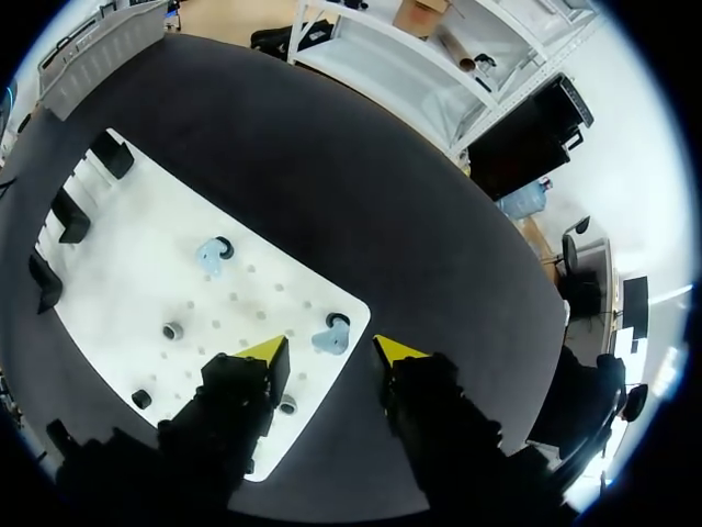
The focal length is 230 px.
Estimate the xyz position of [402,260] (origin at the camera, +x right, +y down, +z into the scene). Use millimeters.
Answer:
(48, 3, 168)

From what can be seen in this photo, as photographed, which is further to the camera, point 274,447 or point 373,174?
point 373,174

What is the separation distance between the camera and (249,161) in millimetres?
152

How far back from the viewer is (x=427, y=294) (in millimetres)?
169

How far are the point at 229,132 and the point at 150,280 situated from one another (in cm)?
12.6

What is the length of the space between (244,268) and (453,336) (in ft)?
0.553

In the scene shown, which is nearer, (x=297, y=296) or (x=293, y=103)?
(x=297, y=296)

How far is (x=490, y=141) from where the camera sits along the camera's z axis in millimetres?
1006

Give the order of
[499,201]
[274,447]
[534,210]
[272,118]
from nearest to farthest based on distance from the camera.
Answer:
[274,447], [272,118], [534,210], [499,201]

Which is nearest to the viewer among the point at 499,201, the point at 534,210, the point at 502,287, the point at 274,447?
the point at 274,447

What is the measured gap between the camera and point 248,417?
0.061 m

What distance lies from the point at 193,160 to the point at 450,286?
0.228 metres

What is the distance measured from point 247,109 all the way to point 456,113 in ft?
5.333

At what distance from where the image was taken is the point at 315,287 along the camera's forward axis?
0.142 metres

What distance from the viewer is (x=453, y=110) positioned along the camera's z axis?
1213mm

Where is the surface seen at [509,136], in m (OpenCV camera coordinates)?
(0.949, -0.659, 0.888)

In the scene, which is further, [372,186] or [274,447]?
[372,186]

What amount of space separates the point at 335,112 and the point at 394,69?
1536 mm

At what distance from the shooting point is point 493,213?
0.708ft

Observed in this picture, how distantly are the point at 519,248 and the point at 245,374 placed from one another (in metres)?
0.303

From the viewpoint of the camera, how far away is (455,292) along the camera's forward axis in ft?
0.582

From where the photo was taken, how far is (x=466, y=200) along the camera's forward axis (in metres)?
0.205

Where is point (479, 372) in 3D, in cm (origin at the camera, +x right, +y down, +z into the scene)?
(13.6, 11.1, 17.1)
